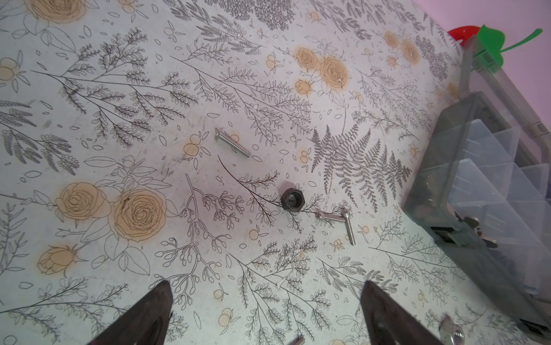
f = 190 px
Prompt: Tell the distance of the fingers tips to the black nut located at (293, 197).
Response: Around 11.3 centimetres

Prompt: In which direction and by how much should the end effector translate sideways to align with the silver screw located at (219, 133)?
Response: 4.9 centimetres to the left

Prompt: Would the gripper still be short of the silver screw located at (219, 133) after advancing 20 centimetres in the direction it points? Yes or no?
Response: No

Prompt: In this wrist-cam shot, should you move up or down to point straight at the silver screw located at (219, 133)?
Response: Up

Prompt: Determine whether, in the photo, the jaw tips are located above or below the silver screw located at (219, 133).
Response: Below

